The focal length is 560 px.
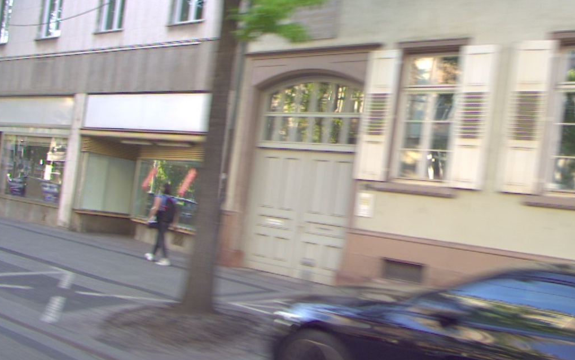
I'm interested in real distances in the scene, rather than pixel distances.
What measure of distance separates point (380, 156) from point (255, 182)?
11.6 ft

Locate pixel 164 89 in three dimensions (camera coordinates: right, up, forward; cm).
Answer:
(-296, 214, 1476)

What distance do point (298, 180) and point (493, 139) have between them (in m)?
4.50

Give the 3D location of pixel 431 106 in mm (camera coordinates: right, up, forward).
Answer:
(2614, 1291, 9951)

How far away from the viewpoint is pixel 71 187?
1706 cm

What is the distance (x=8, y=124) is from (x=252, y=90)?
1094 cm

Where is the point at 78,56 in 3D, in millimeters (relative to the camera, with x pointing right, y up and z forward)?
(-5837, 3354, 17580)

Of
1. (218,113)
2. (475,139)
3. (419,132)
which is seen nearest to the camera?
(218,113)

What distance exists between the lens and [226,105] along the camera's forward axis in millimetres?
6862

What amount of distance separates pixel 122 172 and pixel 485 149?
12432 mm

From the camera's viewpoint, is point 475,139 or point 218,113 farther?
point 475,139

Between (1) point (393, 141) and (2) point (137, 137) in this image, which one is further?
(2) point (137, 137)

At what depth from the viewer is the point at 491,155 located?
884cm

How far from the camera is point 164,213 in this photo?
39.9 ft

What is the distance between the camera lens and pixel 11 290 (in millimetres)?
8622

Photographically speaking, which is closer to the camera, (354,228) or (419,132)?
(354,228)

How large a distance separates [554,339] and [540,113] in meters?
4.74

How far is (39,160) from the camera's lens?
73.5ft

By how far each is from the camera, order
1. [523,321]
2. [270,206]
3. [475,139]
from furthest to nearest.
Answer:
[270,206] → [475,139] → [523,321]

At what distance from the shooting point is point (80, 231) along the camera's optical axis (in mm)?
17037

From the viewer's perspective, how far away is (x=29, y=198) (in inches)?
806

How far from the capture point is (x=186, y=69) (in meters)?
14.3

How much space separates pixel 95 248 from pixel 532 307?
11.4 m
